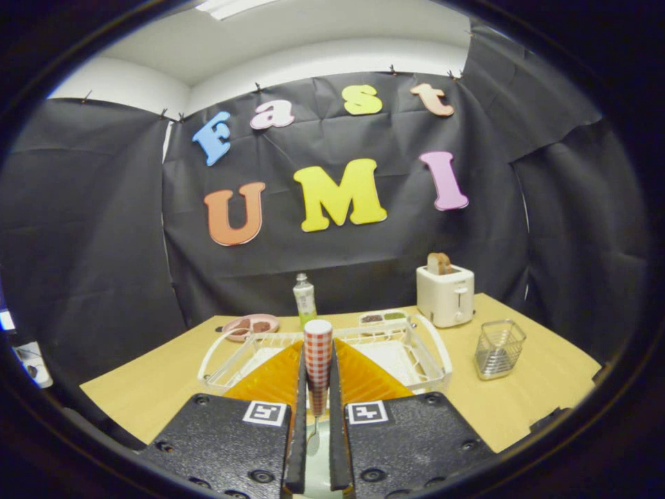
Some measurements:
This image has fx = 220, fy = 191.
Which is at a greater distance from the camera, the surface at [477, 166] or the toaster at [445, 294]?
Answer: The surface at [477, 166] sits farther back.
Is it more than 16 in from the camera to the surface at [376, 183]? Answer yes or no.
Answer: Yes.
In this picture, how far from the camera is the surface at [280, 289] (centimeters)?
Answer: Approximately 92.9 cm.
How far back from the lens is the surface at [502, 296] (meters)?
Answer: 0.825 m or so.
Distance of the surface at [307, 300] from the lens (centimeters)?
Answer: Estimated at 65.5 cm.
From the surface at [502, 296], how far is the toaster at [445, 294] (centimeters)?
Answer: roughly 61.9 cm
